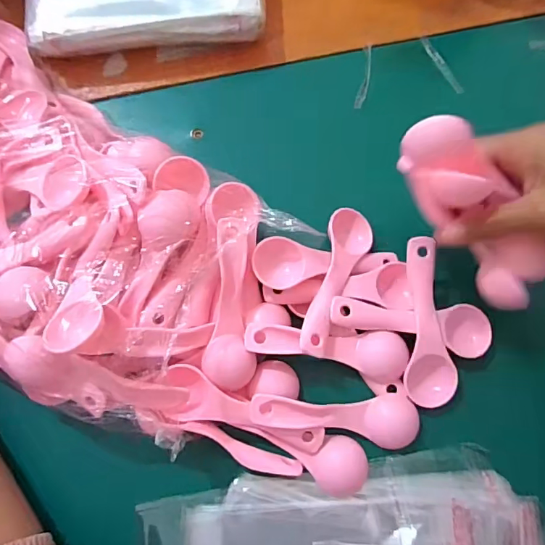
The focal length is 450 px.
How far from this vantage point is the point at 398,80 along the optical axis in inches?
16.05

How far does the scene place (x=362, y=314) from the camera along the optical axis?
0.311 m

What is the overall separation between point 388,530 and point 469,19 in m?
0.404

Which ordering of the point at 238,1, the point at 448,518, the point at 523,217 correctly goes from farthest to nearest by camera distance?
1. the point at 238,1
2. the point at 448,518
3. the point at 523,217

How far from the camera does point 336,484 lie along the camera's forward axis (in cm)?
29.5

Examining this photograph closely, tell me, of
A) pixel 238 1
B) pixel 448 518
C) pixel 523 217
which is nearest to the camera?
pixel 523 217

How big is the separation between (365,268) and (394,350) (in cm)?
6.1

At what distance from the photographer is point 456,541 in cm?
27.9

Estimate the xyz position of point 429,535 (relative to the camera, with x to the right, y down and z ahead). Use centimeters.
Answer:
(9.6, 16.1, 27.8)

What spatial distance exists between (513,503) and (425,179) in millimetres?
210

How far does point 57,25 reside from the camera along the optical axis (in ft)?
1.163

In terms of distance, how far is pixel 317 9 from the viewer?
399mm

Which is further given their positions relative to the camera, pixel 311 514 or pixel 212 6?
pixel 212 6

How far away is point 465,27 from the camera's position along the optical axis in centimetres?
38.9

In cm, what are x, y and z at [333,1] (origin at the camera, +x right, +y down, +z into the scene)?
(5.4, -23.9, 39.9)

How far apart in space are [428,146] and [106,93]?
273 millimetres

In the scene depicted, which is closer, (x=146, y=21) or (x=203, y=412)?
(x=203, y=412)

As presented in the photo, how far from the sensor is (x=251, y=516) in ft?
0.955

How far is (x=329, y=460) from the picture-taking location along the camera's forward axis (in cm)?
29.7

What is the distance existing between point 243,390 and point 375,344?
96mm

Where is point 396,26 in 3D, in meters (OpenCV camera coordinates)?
(0.106, -0.212, 0.390)

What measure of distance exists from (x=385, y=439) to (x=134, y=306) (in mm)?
187

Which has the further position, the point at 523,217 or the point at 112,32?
the point at 112,32
